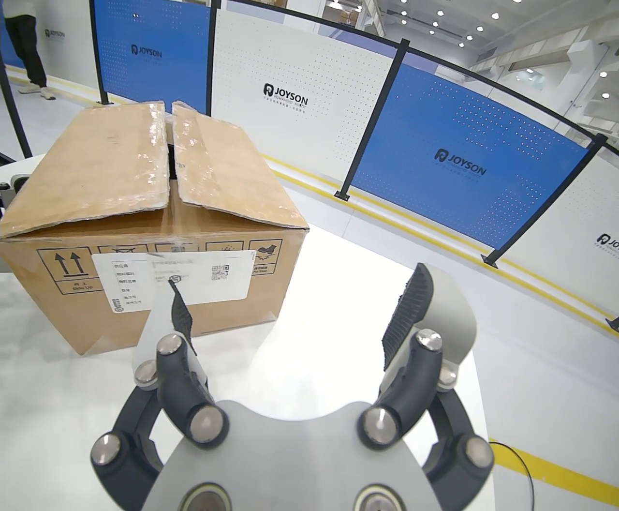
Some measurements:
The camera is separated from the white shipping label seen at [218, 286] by 24.5 cm.
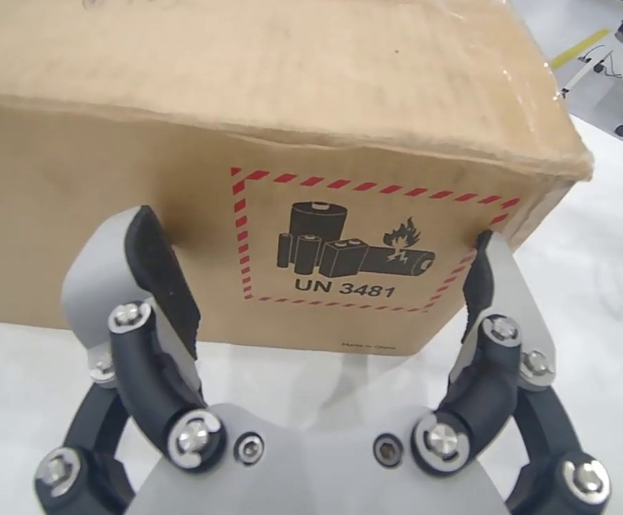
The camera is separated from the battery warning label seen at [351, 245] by 12.5 cm.
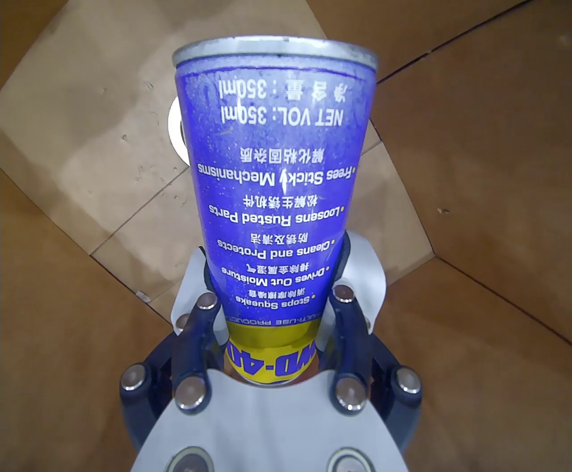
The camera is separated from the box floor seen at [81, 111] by 12.7 cm.
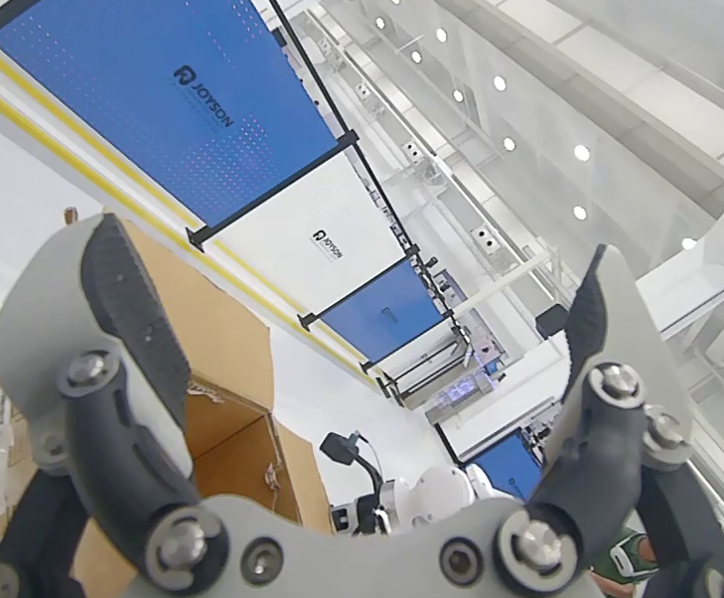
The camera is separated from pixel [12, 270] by 143.4 cm.
